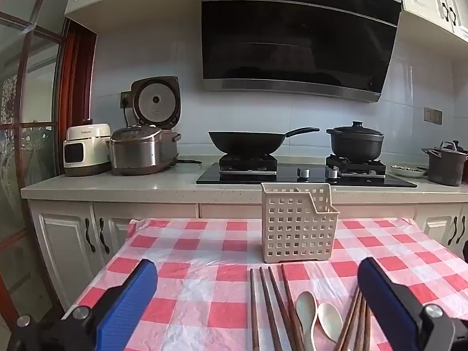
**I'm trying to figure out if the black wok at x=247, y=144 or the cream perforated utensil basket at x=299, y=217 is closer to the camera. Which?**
the cream perforated utensil basket

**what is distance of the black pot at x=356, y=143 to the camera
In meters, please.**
0.884m

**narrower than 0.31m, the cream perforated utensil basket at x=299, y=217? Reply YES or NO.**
YES

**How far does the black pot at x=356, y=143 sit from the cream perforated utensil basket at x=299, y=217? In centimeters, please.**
58.0cm

